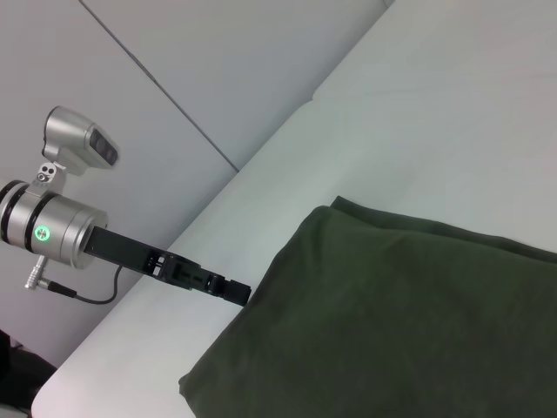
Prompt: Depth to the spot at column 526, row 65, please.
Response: Looks like 49.2 centimetres.

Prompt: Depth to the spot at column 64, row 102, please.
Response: Looks like 70.9 centimetres.

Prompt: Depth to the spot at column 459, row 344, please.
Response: Looks like 32.0 centimetres.

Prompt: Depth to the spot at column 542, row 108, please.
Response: Looks like 43.2 centimetres.

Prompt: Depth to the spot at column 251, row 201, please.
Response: Looks like 69.7 centimetres.

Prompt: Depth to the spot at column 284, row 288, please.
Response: Looks like 47.2 centimetres.

